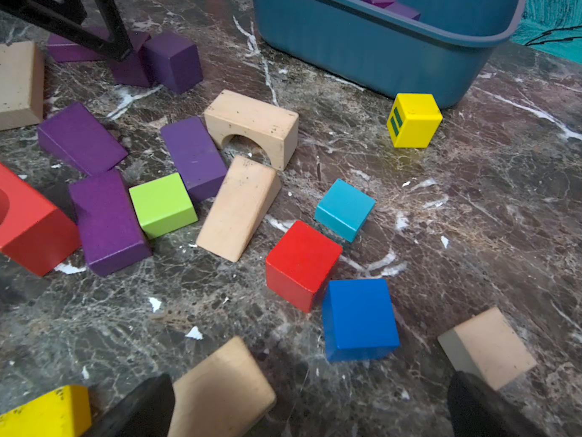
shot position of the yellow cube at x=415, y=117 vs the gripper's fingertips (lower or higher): higher
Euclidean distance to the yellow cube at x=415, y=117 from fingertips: 19.3 cm
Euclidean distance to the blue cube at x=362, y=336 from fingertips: 4.0 cm
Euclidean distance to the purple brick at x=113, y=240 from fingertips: 13.1 cm
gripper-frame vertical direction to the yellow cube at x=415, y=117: up
